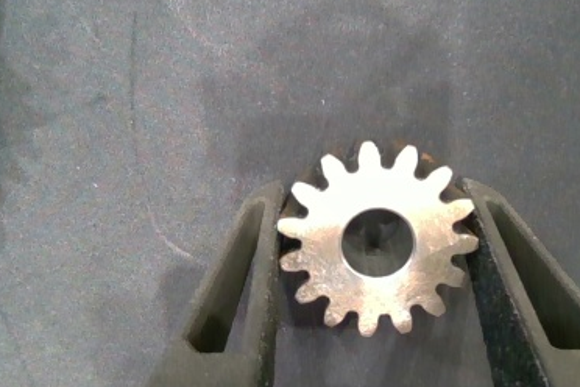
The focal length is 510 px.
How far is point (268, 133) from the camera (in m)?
0.125
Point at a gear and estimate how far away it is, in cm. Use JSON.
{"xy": [376, 234], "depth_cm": 12.5}
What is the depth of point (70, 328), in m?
0.139
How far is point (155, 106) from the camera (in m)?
0.125
